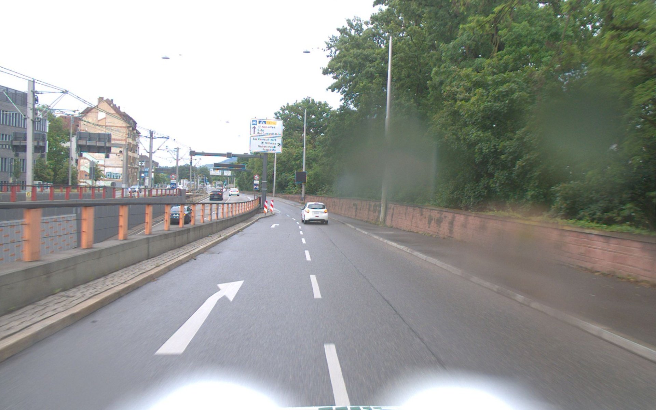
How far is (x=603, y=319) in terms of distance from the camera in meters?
6.99

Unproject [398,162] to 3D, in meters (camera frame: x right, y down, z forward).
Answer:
(5.20, -2.96, 44.22)

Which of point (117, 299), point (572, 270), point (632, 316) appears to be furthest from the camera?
point (572, 270)

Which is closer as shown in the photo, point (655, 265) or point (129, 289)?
point (129, 289)

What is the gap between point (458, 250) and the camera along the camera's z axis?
17.1 meters

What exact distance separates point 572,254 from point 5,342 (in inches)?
463

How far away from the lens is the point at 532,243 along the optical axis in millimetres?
15320

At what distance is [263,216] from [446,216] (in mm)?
26780

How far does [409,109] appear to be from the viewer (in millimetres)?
41552

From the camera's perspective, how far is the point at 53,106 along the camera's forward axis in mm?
34871

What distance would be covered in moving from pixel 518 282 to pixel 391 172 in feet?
109

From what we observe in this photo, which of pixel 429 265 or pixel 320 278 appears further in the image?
pixel 429 265

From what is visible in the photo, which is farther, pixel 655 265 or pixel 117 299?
pixel 655 265

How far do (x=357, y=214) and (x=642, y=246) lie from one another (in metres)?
34.7

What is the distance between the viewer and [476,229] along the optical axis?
65.5 feet

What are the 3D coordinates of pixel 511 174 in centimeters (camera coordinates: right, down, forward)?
(639, -91, 1977)

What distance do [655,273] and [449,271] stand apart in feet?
13.7

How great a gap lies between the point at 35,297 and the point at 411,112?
36.8 meters

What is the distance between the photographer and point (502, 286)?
9708 millimetres

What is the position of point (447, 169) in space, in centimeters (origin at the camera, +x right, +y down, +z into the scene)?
(525, -143, 2550)

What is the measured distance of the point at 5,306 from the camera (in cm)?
640

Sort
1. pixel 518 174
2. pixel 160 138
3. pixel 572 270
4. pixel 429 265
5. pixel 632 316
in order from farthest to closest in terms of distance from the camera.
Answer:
pixel 160 138 > pixel 518 174 > pixel 429 265 > pixel 572 270 > pixel 632 316

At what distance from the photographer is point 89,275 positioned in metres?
8.96
